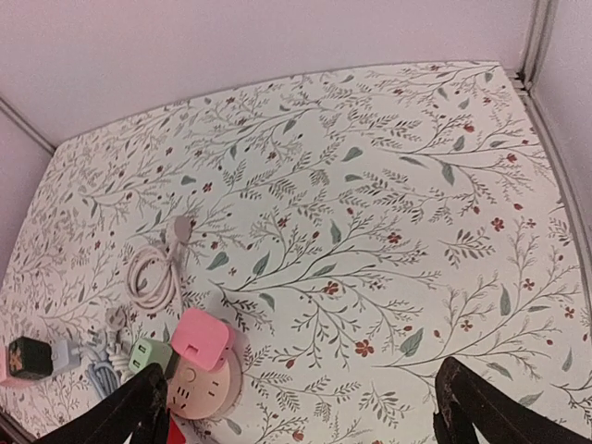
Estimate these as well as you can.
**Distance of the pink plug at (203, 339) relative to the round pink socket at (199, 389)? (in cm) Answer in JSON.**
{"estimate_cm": 5.9}

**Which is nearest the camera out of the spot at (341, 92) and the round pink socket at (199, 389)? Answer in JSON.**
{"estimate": "round pink socket at (199, 389)"}

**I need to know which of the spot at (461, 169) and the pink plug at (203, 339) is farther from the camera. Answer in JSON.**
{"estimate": "spot at (461, 169)"}

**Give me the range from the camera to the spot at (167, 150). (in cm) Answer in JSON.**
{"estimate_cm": 53.3}

